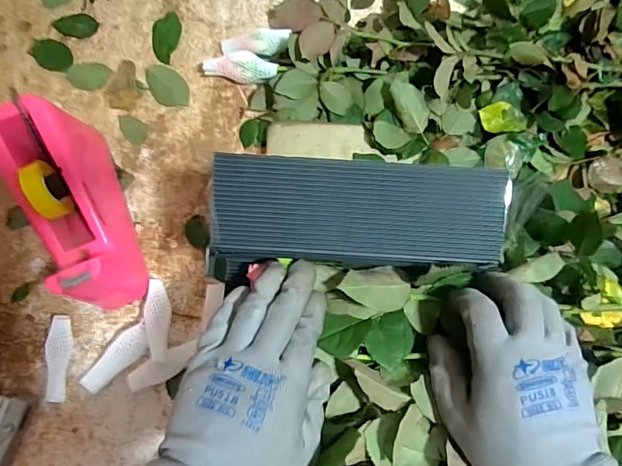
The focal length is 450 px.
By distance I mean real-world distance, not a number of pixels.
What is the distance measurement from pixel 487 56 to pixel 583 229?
0.241m

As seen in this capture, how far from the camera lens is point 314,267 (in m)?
0.347

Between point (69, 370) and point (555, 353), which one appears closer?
point (555, 353)

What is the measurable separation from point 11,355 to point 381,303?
398 millimetres

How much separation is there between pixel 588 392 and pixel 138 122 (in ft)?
1.631

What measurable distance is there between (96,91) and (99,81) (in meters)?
0.013

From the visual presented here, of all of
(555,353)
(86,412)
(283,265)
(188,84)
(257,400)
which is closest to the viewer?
(257,400)

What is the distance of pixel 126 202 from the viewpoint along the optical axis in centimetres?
49.6

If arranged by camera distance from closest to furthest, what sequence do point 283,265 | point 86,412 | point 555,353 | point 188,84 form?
point 555,353, point 283,265, point 86,412, point 188,84

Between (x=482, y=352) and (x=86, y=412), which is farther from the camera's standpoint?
(x=86, y=412)

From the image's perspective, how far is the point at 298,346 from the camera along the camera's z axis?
301 mm

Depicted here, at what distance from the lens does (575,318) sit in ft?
1.200

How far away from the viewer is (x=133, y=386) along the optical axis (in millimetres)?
448

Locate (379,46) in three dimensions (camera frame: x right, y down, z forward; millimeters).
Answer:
(76, -206, 494)

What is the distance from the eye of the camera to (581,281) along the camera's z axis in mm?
374

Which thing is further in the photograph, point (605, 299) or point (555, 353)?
point (605, 299)

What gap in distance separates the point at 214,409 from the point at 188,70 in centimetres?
39.9

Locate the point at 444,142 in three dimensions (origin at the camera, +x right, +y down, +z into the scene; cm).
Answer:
(14.9, -10.2, 50.2)

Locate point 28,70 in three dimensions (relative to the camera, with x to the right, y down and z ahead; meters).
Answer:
(-0.326, -0.188, 0.518)

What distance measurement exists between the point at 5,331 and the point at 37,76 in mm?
288

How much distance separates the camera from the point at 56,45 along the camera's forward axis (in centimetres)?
52.3

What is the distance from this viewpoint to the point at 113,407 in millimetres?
465

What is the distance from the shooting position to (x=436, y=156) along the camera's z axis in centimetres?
49.3
